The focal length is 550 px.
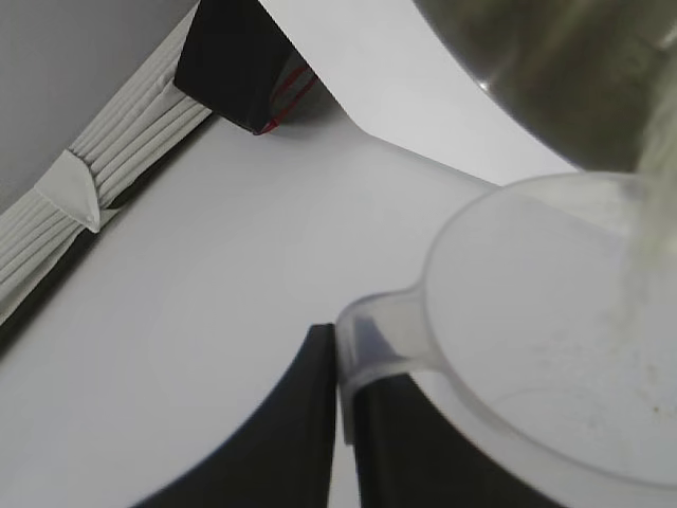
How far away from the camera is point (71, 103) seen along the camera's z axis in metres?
0.869

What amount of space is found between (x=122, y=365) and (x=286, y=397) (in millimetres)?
647

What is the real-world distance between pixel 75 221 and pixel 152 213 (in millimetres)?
130

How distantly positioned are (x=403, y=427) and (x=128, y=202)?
84.7 cm

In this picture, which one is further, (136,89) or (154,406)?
(136,89)

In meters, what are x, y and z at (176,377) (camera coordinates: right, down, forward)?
(-0.191, 0.155, 0.620)

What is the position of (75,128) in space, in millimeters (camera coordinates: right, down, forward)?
(-437, -180, 892)

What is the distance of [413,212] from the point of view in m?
0.596

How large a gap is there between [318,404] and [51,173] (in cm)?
93.7

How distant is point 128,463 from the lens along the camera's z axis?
1.931 ft

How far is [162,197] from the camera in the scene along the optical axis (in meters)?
0.809

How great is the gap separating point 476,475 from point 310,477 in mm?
20

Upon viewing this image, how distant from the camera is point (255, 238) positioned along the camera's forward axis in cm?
68.1

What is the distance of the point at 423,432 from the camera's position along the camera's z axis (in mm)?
79

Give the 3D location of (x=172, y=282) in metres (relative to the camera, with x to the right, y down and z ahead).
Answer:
(-0.222, 0.054, 0.705)

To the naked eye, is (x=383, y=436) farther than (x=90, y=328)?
No

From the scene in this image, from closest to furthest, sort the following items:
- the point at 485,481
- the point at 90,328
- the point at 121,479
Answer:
the point at 485,481
the point at 121,479
the point at 90,328

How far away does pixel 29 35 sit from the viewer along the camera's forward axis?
0.790 meters

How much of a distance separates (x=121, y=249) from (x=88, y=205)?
0.103 metres

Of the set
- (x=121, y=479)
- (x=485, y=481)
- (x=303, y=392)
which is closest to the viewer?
(x=485, y=481)

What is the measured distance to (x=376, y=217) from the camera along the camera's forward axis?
0.615 metres

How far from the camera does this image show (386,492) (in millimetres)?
64

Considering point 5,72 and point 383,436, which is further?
point 5,72
